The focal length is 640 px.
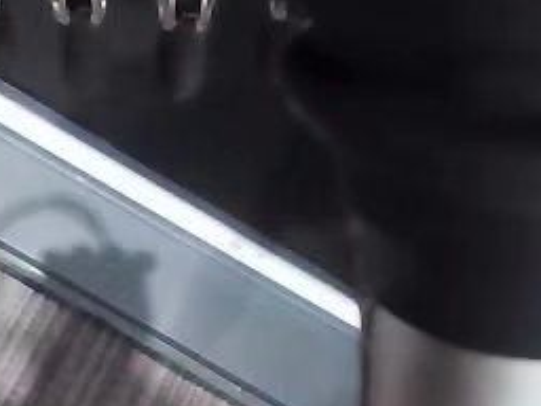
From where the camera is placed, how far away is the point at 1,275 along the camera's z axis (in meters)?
0.53

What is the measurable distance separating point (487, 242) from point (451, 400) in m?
0.03

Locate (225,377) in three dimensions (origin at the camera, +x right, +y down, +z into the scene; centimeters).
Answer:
(-3.2, 12.1, 44.3)

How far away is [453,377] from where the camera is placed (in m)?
0.09

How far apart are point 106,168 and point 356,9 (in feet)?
1.29

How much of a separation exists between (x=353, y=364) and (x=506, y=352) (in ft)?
1.29

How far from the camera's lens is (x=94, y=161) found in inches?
17.38

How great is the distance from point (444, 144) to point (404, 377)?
0.04 m

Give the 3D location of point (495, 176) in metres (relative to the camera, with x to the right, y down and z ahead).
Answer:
(0.024, -0.003, 0.075)

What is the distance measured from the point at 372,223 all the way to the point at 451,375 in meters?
0.03

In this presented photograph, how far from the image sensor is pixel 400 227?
0.08m

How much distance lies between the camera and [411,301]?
3.58 inches

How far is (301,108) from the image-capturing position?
82 mm

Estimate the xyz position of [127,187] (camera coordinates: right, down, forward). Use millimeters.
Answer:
(-101, -12, 446)

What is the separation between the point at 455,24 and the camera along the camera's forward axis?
66 mm

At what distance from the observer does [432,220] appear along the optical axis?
0.268ft

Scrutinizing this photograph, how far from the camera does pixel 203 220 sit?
0.46 metres
